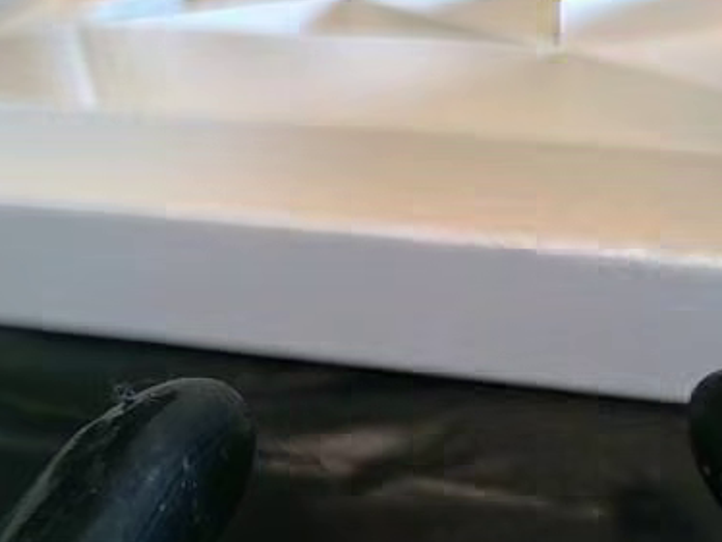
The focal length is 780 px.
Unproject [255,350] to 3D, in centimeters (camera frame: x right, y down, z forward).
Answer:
(-2.0, 1.5, 14.6)

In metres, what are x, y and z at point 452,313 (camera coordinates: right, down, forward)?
(0.016, 0.007, 0.131)

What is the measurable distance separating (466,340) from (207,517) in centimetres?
6.6

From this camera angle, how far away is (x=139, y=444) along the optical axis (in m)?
0.075

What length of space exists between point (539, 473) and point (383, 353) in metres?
0.035

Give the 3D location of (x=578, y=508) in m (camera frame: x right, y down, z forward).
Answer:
(0.035, 0.038, 0.121)

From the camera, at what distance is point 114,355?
15.3cm

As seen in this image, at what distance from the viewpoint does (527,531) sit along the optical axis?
0.386 feet

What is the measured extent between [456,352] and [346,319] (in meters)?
0.021

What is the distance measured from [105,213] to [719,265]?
10.3 cm

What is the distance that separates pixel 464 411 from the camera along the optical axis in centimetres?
14.0

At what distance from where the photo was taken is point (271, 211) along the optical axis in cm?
14.1

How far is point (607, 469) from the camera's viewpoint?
0.415ft

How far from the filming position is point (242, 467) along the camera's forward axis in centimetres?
9.1

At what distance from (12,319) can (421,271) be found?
91 millimetres

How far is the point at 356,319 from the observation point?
0.453 feet

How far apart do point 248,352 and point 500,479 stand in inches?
2.07

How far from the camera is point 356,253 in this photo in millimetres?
130
